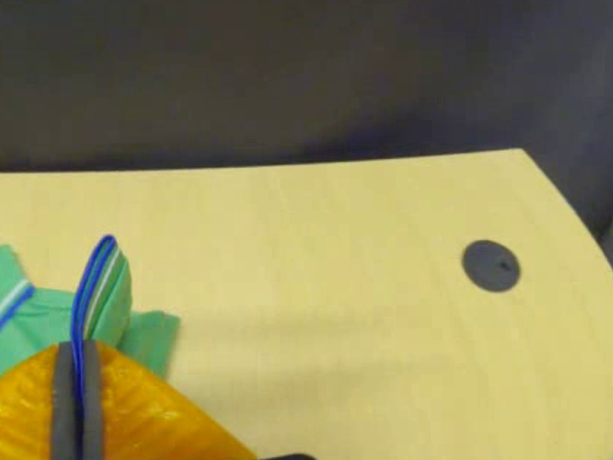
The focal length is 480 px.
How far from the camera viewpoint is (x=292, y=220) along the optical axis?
0.36m

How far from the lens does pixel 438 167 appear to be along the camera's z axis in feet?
1.47

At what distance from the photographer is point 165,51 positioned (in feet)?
0.97

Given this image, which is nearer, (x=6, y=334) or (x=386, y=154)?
(x=6, y=334)

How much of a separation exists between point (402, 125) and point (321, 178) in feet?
0.31

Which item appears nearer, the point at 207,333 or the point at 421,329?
the point at 207,333

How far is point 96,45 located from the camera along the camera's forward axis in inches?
10.82

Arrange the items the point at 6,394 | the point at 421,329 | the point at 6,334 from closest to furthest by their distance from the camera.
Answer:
the point at 6,394
the point at 6,334
the point at 421,329

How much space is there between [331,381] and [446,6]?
0.31 m

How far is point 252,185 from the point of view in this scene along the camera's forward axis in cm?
38.5

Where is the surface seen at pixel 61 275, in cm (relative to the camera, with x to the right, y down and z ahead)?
(-15.9, 3.9, 27.8)

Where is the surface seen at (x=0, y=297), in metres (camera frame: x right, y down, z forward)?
(-0.185, 0.056, 0.245)

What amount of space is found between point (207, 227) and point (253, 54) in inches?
5.85

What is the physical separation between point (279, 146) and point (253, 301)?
6.49 inches

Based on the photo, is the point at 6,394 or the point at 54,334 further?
the point at 54,334

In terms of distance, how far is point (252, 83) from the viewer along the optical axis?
0.34 m

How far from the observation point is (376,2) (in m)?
0.31

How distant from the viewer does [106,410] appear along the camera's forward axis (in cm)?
10.0

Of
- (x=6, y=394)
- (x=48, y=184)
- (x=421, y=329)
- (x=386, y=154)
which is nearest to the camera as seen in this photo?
(x=6, y=394)

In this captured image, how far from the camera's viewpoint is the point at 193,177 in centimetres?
38.0

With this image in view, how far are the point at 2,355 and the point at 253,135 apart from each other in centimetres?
27.0

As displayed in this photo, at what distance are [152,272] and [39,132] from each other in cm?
16.5

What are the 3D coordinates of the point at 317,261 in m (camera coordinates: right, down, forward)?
(0.009, 0.025, 0.336)
